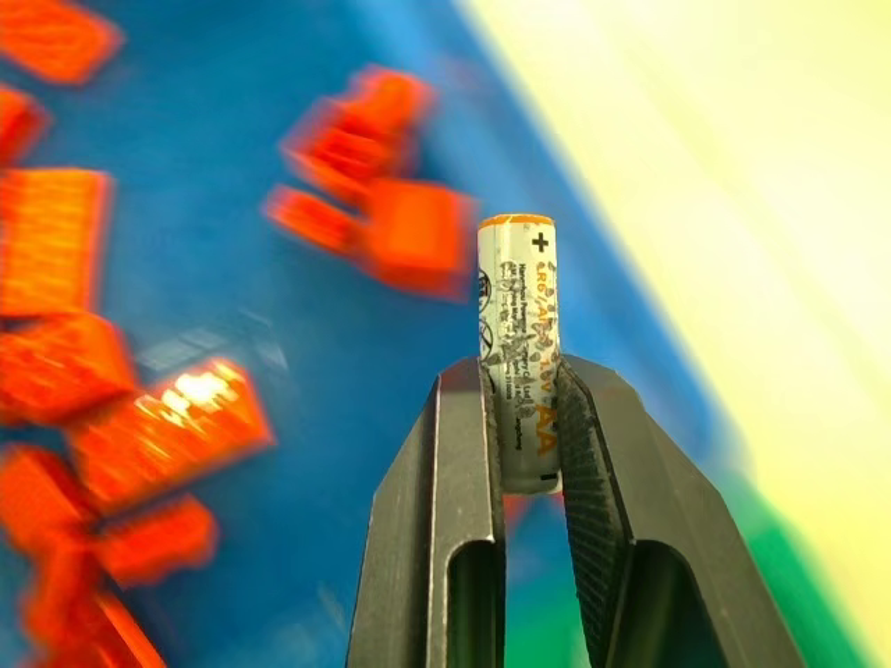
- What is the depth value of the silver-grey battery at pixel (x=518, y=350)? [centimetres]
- It's 9.2 centimetres away.
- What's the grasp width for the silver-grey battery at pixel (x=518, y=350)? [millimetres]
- About 13 millimetres, judging by the image.
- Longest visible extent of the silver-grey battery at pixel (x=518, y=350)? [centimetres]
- Roughly 4.7 centimetres.
